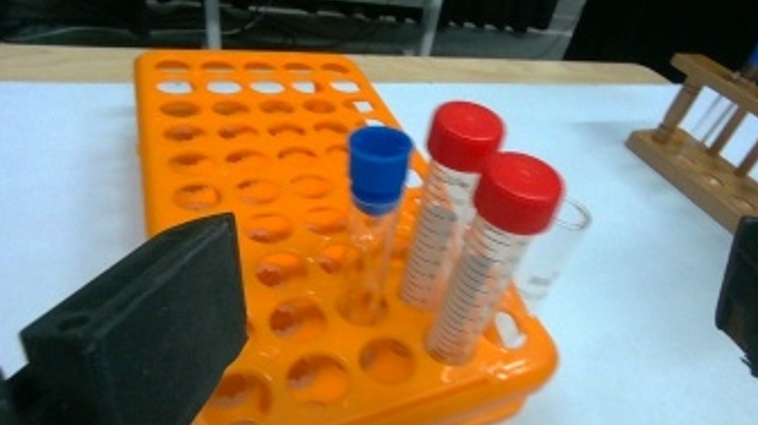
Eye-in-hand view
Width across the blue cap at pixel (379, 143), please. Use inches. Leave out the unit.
0.6

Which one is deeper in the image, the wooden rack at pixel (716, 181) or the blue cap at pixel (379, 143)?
wooden rack

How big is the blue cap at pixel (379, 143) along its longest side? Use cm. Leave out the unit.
2.3

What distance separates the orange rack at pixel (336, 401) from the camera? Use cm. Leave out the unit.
14.2

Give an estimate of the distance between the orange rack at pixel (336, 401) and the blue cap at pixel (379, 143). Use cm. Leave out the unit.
7.5

